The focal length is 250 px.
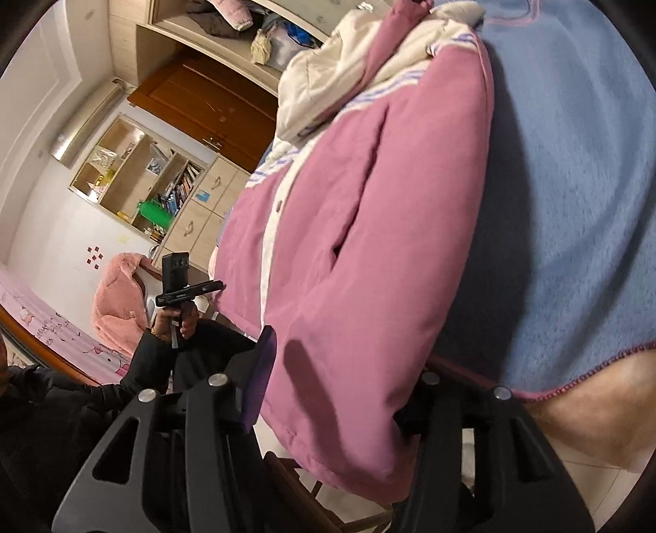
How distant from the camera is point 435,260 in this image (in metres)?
0.075

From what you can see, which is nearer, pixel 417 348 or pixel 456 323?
pixel 417 348

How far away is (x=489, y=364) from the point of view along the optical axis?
8.1 centimetres

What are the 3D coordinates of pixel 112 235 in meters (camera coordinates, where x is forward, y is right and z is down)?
(1.606, -1.829, -0.271)

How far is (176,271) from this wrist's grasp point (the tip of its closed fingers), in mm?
466

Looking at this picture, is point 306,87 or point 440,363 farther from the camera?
point 306,87

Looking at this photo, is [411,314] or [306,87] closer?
[411,314]

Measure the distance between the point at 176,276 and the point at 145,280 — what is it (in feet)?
3.302

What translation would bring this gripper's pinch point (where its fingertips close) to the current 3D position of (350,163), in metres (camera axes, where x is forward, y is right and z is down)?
(0.061, 0.020, -0.119)

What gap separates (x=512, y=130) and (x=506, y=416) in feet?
0.443

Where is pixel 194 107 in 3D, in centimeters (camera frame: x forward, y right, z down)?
(179.4, -121.3, -150.1)

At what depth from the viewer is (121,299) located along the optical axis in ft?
3.479

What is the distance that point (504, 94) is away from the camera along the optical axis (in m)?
0.097

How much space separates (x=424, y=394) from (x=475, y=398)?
18 millimetres

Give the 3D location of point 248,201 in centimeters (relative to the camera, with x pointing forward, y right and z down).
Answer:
(49.4, -15.5, -13.7)

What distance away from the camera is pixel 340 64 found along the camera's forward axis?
0.852 feet

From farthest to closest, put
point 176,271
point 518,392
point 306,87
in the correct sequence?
point 176,271 > point 306,87 > point 518,392

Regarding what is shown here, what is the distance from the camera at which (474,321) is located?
0.310 ft

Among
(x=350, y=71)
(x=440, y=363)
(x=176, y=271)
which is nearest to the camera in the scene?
(x=440, y=363)

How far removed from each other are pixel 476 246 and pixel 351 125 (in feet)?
0.547

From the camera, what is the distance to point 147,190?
179.2cm

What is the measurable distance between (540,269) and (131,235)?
2.404 metres

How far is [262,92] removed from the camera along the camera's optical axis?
7.151ft

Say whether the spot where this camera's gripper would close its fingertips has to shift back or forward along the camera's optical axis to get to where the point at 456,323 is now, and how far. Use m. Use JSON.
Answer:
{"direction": "back", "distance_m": 0.028}

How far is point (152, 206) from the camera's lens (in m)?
1.581

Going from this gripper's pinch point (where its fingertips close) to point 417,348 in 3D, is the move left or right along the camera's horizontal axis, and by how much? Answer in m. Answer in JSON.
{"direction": "right", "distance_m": 0.029}

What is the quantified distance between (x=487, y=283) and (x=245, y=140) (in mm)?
2462
